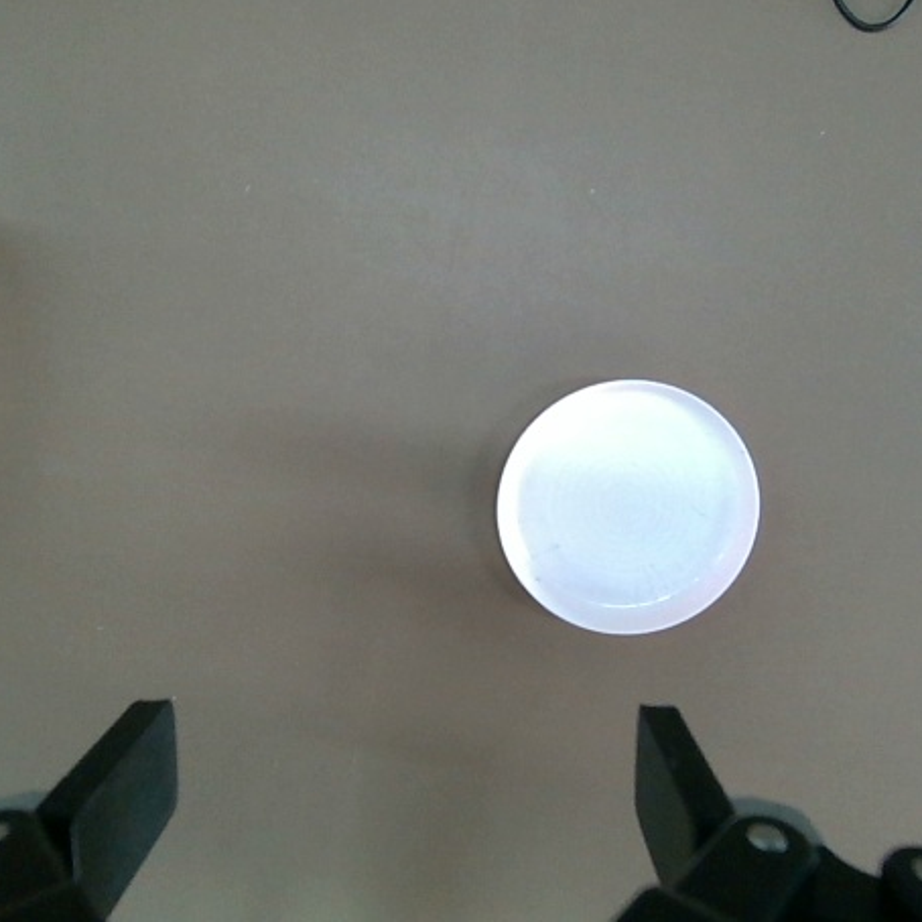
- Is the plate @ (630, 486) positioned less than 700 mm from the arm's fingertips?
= yes
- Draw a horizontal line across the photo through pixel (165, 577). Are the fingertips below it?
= yes
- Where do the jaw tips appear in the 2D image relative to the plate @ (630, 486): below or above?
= below
